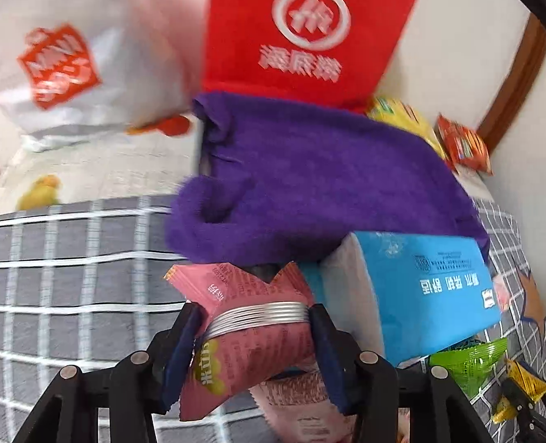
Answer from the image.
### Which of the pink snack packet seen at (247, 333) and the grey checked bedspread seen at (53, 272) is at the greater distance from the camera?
the grey checked bedspread

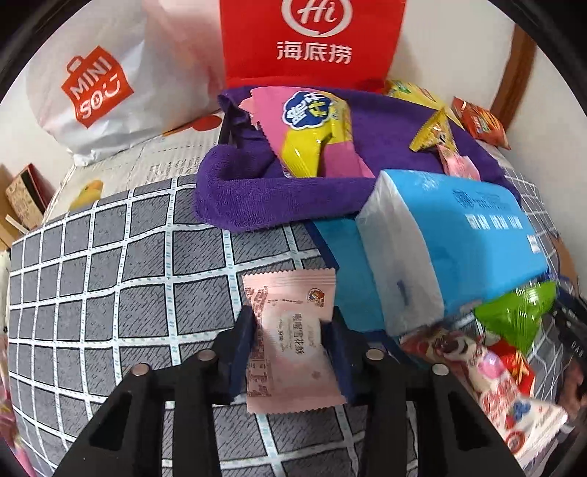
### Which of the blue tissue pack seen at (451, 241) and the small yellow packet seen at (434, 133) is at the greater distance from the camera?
the small yellow packet

